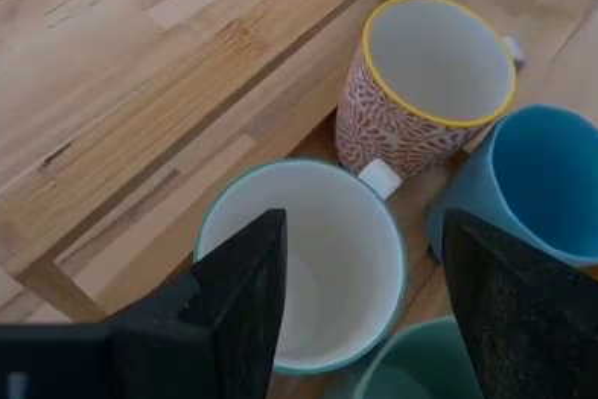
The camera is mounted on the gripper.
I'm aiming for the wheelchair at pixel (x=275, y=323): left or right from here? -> not visible
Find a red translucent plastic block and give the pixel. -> not in frame
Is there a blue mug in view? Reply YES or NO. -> YES
